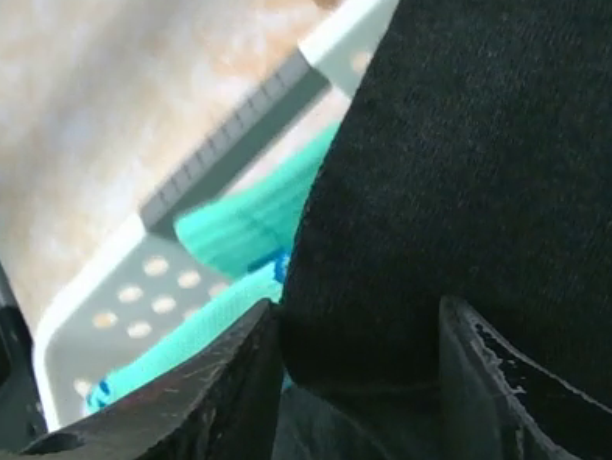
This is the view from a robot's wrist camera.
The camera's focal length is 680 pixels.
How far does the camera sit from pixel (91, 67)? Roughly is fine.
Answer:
Looks like 46 cm.
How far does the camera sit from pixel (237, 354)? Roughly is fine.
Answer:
Looks like 11 cm.
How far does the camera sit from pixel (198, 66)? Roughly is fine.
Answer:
Looks like 39 cm.
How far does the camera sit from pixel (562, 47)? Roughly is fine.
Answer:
Looks like 14 cm.
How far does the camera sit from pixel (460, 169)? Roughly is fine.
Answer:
Looks like 14 cm.
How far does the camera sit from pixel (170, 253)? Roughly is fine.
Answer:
Looks like 25 cm.
